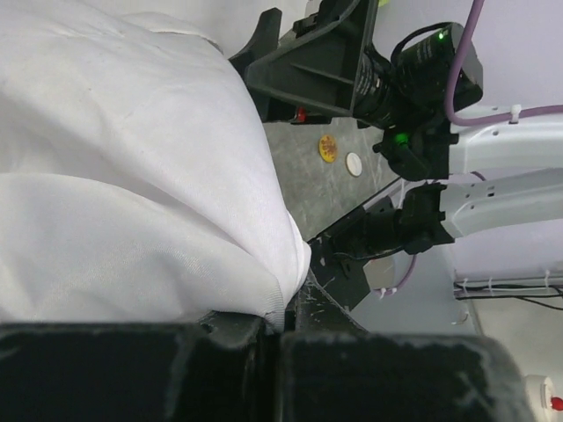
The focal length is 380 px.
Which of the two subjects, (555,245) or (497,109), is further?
(555,245)

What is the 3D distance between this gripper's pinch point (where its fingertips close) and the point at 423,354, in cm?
11.8

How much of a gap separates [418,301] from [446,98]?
48.7cm

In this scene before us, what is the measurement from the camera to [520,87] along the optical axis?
0.656 metres

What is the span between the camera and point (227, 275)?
0.095 meters

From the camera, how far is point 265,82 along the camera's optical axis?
0.246m

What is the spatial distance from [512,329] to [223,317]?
1.130 meters

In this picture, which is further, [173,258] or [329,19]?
[329,19]

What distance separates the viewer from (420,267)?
73.8 centimetres

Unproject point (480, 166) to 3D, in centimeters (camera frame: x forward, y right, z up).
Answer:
(37.8, 20.6, 4.6)

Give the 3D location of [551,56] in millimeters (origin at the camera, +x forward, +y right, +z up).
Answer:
(614, 459, 263)

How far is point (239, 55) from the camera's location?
1.039ft

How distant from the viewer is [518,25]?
2.056 ft

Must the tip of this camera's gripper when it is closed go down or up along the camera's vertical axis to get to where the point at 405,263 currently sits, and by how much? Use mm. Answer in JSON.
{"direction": "down", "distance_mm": 80}

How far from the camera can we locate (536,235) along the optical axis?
725 mm

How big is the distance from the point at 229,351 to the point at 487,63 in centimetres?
79.5

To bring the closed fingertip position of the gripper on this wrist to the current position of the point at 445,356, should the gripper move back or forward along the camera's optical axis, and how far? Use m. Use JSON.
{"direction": "back", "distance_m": 0.118}

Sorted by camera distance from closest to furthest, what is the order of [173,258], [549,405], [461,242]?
[173,258]
[549,405]
[461,242]

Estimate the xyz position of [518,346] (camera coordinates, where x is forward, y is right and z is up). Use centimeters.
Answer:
(97.8, 64.2, -36.8)

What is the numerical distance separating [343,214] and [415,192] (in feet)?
0.386

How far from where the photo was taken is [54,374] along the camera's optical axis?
33mm

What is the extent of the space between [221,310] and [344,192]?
53.2cm

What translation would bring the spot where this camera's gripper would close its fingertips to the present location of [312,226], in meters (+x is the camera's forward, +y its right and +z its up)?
(0.392, 0.042, -0.004)

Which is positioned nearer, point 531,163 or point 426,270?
point 531,163

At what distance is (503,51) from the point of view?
25.72 inches

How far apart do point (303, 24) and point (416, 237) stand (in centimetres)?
32.2

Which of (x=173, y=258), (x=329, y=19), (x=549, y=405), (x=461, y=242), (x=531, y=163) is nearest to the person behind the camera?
(x=173, y=258)
